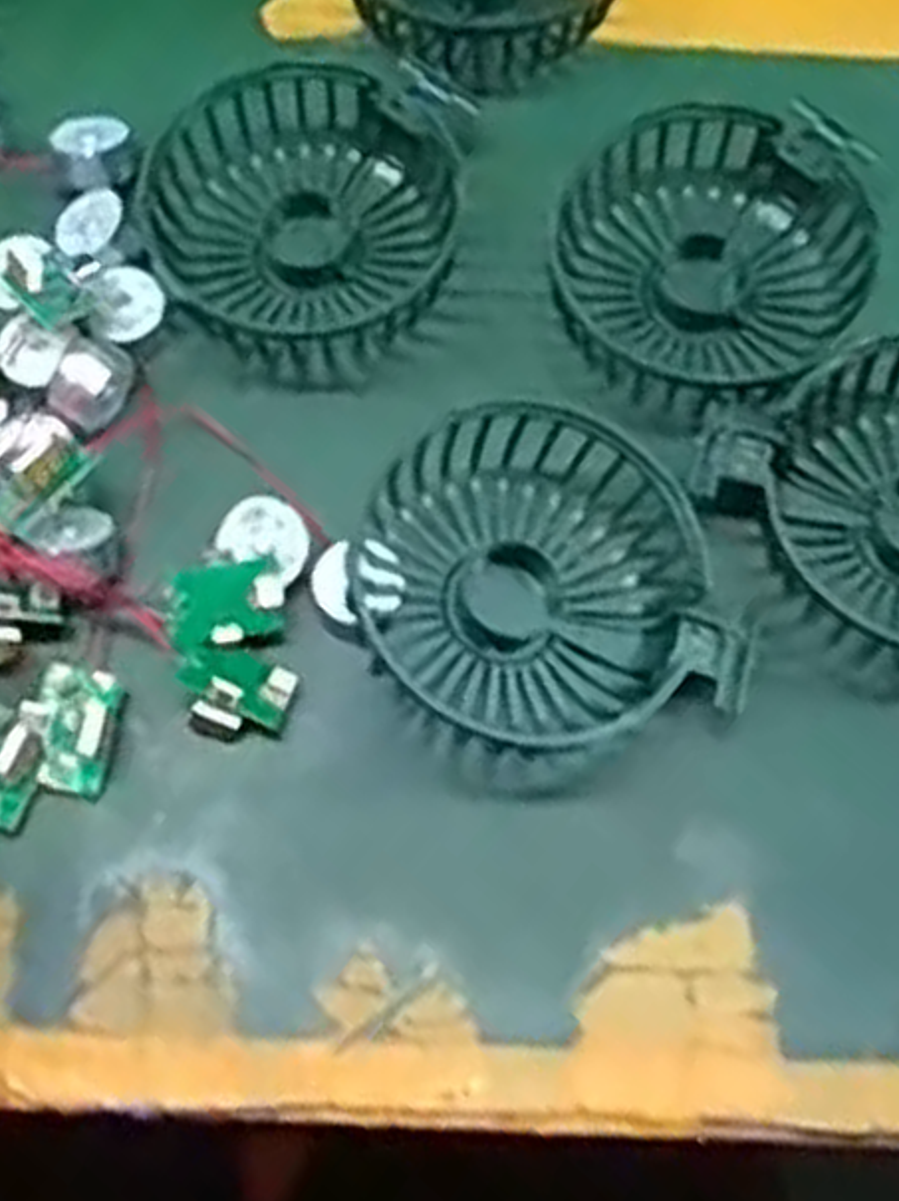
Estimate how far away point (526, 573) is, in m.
0.386
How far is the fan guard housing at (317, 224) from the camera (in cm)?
44.9
